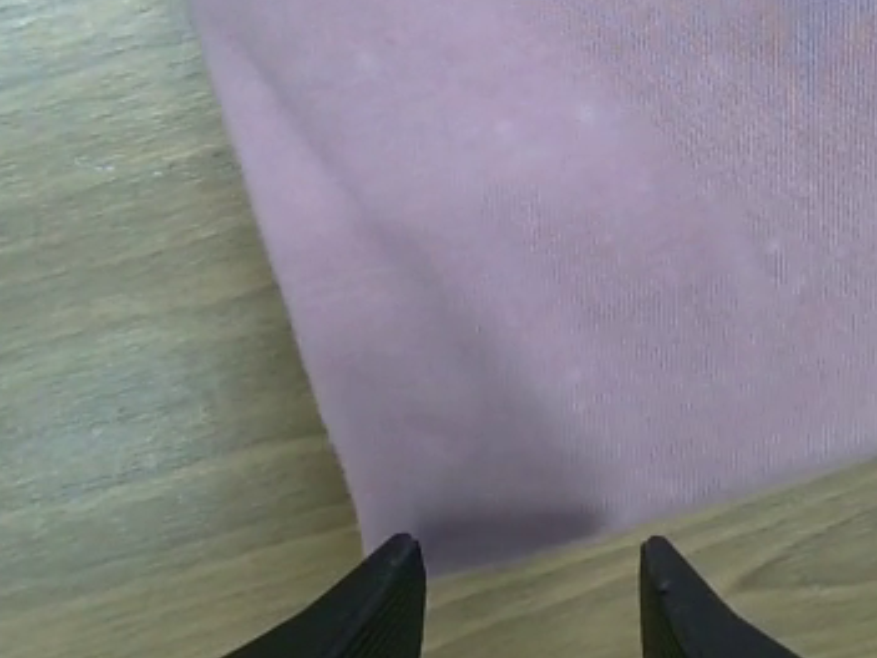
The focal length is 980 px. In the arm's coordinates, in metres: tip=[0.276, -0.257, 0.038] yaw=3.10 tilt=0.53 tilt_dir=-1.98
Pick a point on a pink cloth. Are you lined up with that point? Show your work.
Pink cloth: at (696, 163)
Going straight down, the gripper lands at: (503, 496)
Offset right in the picture ≈ 0.031 m
Offset up in the picture ≈ 0.055 m
Picture right, in the arm's axes = (cos(yaw), sin(yaw)) = (cos(3.10), sin(3.10)) = (-0.999, 0.042)
Picture up, in the arm's axes = (-sin(yaw), cos(yaw)) = (-0.042, -0.999)
Move = offset right · picture right + offset up · picture up = 0.031 · (-0.999, 0.042) + 0.055 · (-0.042, -0.999) = (-0.033, -0.054) m
New position = tip + move = (0.276, -0.257) + (-0.033, -0.054) = (0.243, -0.311) m
Length of the move = √((-0.033)² + (-0.054)²) = 0.063 m
Lined up (within 0.02 m)? 0.063 ≥ 0.02, so no
